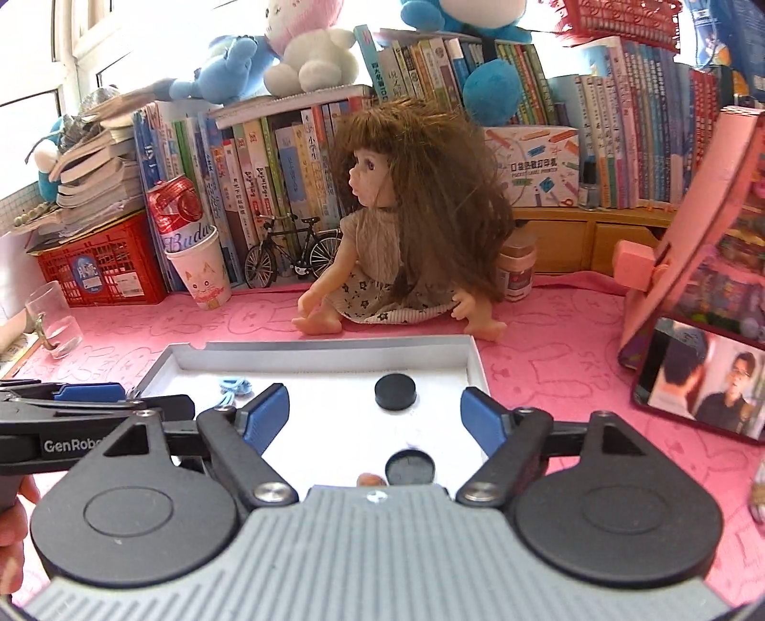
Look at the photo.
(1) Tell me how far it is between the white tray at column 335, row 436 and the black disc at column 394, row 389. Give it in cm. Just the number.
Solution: 6.0
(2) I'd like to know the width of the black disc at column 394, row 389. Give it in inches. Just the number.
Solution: 1.3
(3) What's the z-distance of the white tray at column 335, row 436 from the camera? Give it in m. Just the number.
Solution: 0.252
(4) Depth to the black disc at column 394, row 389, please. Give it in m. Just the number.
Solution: 0.275
